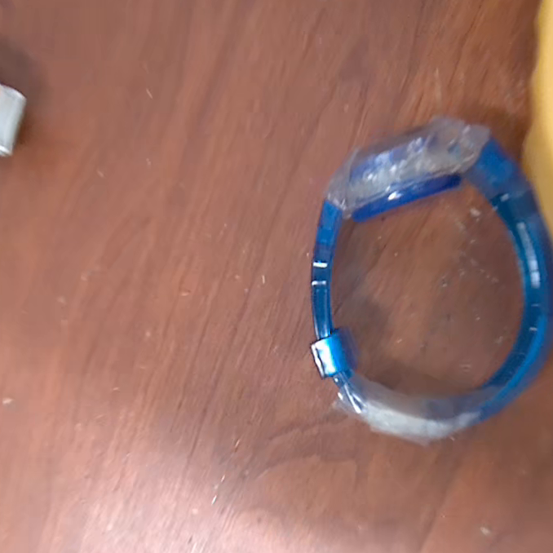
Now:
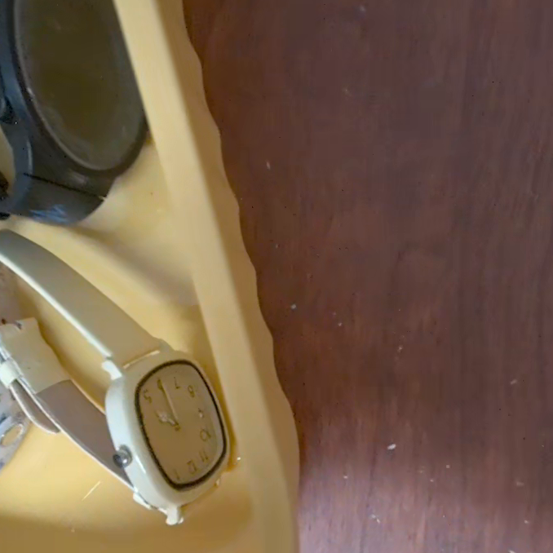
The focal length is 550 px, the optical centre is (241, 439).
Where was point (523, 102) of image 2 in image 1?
out of view
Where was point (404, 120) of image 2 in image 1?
out of view
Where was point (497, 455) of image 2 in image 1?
out of view
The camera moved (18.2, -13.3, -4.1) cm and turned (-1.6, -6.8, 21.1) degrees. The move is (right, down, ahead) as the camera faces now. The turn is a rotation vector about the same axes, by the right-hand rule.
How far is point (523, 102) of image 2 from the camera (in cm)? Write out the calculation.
Match in image 1: out of view, so can't triangulate
Estimated depth ≈ 11.7 cm
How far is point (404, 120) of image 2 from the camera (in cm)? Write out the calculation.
Match in image 1: out of view, so can't triangulate
Estimated depth ≈ 12.4 cm
